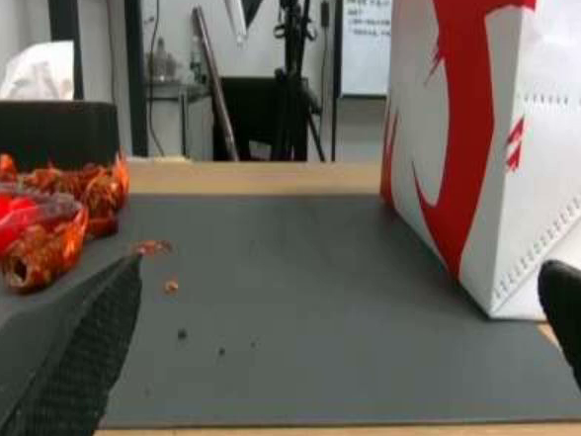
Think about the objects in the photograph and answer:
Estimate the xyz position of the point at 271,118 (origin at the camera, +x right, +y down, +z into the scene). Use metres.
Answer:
(-0.115, -0.439, 2.886)

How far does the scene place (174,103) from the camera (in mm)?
1909

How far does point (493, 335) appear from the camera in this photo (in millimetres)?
262

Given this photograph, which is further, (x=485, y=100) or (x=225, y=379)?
(x=485, y=100)

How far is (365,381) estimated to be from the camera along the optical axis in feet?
0.738

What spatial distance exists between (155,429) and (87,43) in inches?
39.92

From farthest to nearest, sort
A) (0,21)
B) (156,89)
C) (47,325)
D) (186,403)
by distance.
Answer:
(156,89)
(0,21)
(186,403)
(47,325)

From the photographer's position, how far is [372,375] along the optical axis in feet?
0.749

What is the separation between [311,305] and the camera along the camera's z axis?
30.0cm

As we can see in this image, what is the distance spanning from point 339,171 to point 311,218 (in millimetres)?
264

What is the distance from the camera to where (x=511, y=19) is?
25.7cm

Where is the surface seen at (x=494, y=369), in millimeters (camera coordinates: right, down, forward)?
(101, 56, 232)

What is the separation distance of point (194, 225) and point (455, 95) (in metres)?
0.258

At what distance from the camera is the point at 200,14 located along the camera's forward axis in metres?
2.693

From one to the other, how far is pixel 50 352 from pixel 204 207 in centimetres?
45.1

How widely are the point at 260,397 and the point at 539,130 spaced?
184 mm

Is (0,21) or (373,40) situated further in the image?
(373,40)

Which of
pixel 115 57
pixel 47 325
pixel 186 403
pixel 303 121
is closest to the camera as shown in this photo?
pixel 47 325

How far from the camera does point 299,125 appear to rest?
2359 millimetres

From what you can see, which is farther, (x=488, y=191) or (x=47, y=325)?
(x=488, y=191)

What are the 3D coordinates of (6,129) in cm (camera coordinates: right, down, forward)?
(-40.8, -9.5, 69.6)

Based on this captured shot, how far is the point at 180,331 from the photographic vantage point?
0.266 metres

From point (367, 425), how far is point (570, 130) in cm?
17.2
